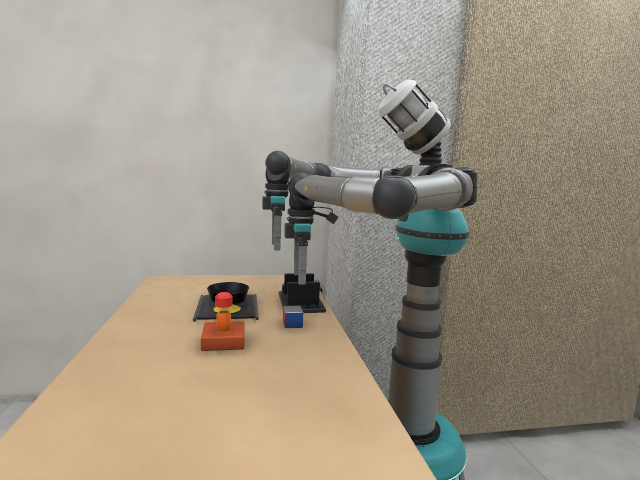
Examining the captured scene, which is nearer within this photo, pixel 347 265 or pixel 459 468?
pixel 459 468

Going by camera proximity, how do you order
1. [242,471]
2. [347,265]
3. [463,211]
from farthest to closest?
1. [347,265]
2. [463,211]
3. [242,471]

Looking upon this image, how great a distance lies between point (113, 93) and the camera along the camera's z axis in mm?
1909

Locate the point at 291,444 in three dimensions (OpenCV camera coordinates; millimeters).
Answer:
(-44, 319, 623)

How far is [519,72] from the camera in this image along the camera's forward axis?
62.73 inches

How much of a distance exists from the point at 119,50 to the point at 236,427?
1.899 metres

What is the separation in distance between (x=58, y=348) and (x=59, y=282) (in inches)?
13.91

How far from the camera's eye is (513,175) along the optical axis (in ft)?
5.466

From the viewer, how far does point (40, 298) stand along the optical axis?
2006 millimetres

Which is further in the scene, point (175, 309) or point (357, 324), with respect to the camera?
point (357, 324)

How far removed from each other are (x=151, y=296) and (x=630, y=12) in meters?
2.165

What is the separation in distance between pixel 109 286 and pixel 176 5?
1422 millimetres

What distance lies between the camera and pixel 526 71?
62.92 inches

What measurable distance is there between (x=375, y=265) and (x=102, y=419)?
120.8 centimetres

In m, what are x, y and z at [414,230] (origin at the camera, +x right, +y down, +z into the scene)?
(0.271, -0.027, 1.143)

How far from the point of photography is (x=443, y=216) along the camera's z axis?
1.117 meters

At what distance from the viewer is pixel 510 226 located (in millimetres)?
1704

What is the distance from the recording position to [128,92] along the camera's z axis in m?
1.921

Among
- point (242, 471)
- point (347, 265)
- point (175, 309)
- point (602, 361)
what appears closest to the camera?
point (242, 471)

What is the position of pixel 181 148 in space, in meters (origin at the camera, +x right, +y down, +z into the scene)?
(-0.697, -0.460, 2.007)

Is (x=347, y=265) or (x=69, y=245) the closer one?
(x=347, y=265)

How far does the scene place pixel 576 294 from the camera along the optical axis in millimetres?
1827

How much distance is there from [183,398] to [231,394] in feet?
0.283
